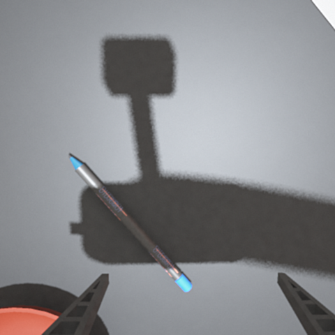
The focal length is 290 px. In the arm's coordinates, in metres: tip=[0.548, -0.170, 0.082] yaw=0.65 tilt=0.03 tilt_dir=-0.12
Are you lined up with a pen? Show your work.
Pen: at (130, 223)
Spot straight below the gripper: (188, 236)
Gap right in the picture: about -0.043 m
Gap up in the picture: about 0.013 m
Picture right, in the arm's axes = (cos(yaw), sin(yaw)) = (cos(0.65), sin(0.65)) = (0.796, 0.605)
Picture up, in the arm's axes = (-sin(yaw), cos(yaw)) = (-0.605, 0.796)
Move = gap right * picture right + gap up * picture up = -0.043 * (0.796, 0.605) + 0.013 * (-0.605, 0.796) = (-0.042, -0.016) m
Goal = tip + move = (0.548, -0.170) + (-0.042, -0.016) = (0.506, -0.186) m
Distance to move = sqrt((-0.042)^2 + (-0.016)^2) = 0.045 m
Lined up (within 0.02 m)? 0.045 >= 0.02, so no
